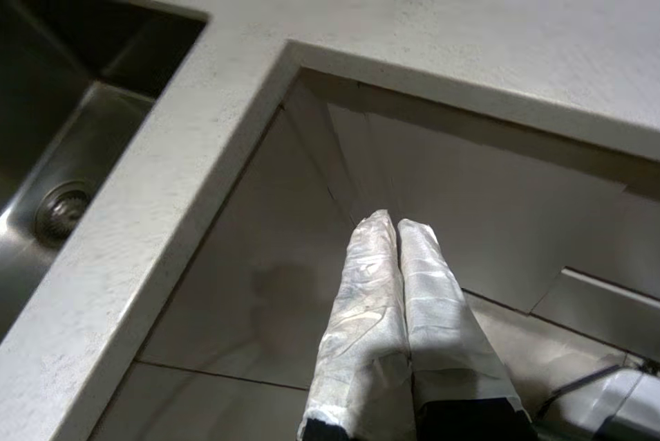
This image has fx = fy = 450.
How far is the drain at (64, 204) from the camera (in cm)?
72.6
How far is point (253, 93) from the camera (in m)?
0.447
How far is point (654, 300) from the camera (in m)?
0.625
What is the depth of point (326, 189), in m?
0.708
